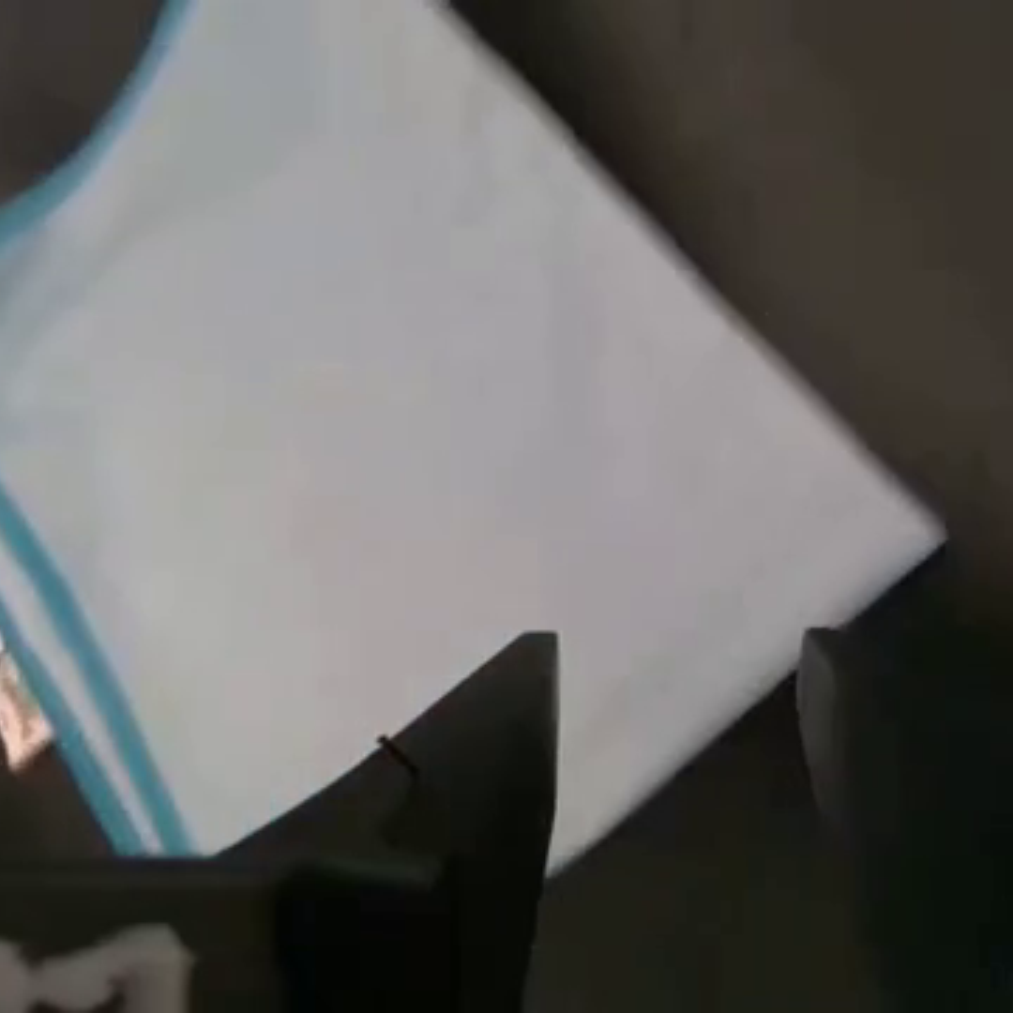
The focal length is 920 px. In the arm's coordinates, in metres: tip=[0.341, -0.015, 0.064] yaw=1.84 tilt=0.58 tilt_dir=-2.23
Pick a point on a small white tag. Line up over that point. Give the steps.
Small white tag: at (26, 730)
Spot straight below the gripper: (777, 643)
Gap right in the image ≈ -0.191 m
Gap up in the image ≈ -0.026 m
Image right, in the arm's axes = (cos(yaw), sin(yaw)) = (cos(1.84), sin(1.84)) = (-0.266, 0.964)
Image up, in the arm's axes = (-sin(yaw), cos(yaw)) = (-0.964, -0.266)
Move = gap right * image right + gap up * image up = -0.191 * (-0.266, 0.964) + (-0.026) * (-0.964, -0.266) = (0.076, -0.177) m
New position = tip + move = (0.341, -0.015) + (0.076, -0.177) = (0.417, -0.192) m
Distance to move = sqrt(0.076^2 + (-0.177)^2) = 0.193 m
Lined up to begin with (within 0.02 m)? 0.193 >= 0.02, so no
